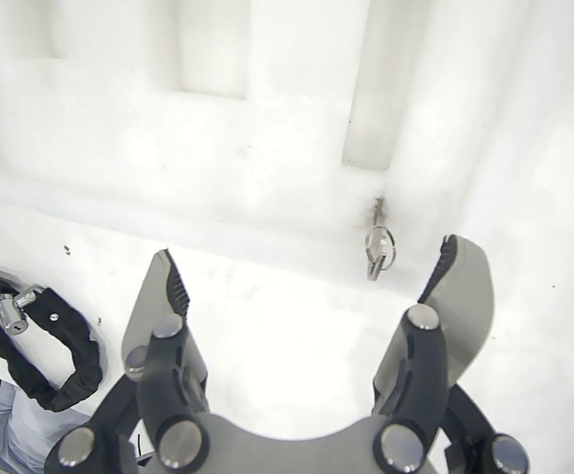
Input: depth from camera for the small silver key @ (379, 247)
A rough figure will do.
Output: Approximately 14 cm
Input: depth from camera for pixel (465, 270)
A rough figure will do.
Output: Approximately 9 cm
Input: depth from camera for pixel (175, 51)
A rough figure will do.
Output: Approximately 14 cm
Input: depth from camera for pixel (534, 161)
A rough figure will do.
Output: Approximately 14 cm
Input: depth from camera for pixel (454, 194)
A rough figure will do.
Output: Approximately 13 cm
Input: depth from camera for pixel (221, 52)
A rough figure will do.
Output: Approximately 13 cm
